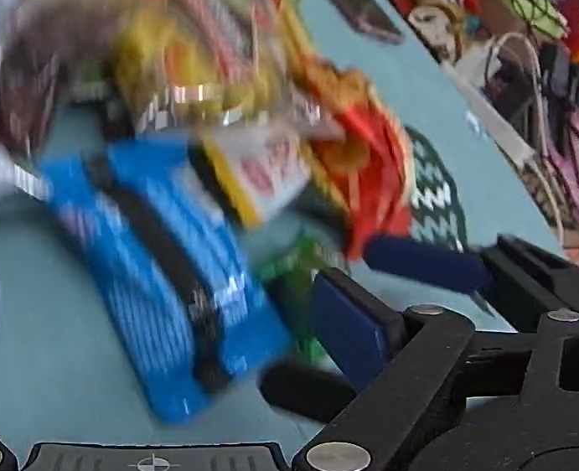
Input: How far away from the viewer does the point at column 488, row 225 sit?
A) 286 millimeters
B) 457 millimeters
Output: B
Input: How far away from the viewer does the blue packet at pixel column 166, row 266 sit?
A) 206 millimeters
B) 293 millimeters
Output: A
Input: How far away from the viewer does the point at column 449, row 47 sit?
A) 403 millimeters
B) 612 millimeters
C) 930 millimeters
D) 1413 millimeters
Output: C
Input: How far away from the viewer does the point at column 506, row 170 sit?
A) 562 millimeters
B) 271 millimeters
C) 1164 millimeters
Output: A
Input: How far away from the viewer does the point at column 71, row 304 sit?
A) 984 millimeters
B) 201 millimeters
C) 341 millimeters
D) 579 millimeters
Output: B
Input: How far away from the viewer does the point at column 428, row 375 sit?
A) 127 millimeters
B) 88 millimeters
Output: B
